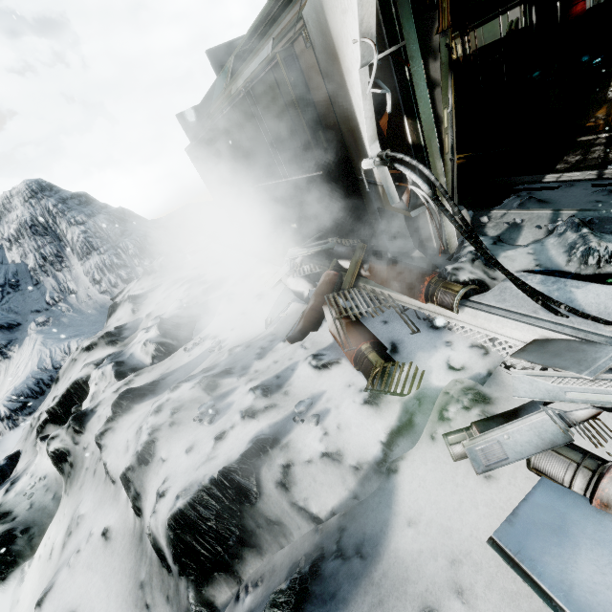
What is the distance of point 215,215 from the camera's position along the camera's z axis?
1553 cm

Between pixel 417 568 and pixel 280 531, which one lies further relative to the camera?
pixel 280 531

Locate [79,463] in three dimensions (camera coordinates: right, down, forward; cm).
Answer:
(-316, 220, 428)

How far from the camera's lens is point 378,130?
338 centimetres

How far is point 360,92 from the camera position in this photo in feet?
8.33

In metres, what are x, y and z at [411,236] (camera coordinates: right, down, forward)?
(1.37, -0.90, 3.96)

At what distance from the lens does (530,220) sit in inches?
135

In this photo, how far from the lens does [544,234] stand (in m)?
3.12

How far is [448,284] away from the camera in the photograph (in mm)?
2840

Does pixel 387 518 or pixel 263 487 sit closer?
pixel 387 518

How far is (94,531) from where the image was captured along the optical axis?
3.17 m

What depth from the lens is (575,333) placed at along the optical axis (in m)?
2.12

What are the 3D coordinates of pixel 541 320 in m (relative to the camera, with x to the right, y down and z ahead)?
(1.79, 0.11, 2.32)

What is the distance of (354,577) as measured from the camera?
1.88m

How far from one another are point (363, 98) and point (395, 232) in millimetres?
1552

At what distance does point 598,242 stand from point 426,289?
1317mm

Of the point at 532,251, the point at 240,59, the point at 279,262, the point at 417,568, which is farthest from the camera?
the point at 240,59

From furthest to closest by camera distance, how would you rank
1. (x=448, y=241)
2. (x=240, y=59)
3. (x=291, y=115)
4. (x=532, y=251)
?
1. (x=240, y=59)
2. (x=291, y=115)
3. (x=448, y=241)
4. (x=532, y=251)

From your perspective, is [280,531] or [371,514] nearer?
[371,514]

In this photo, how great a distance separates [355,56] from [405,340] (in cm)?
244

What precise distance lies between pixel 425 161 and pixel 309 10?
169 centimetres

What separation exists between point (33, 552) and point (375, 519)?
488cm

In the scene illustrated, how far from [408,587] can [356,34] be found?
3.57 meters
